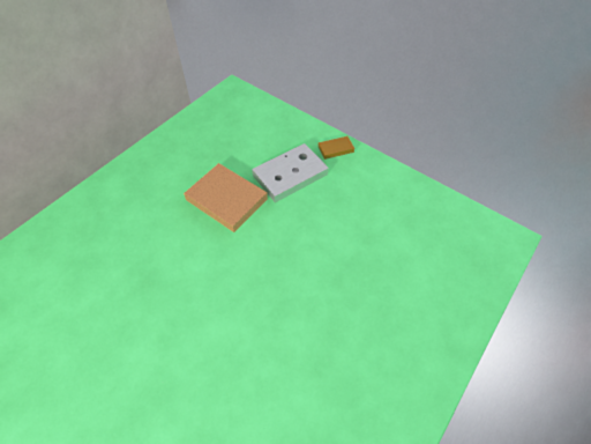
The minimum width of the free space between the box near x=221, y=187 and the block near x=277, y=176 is 0.3 inches.
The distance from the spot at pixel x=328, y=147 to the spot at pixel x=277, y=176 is 5.1 inches.
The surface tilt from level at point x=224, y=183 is 0°.
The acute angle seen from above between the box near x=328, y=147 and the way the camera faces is 70°.
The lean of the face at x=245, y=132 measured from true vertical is 90°.
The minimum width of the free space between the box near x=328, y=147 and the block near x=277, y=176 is 0.7 inches.
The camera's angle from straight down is 35°.
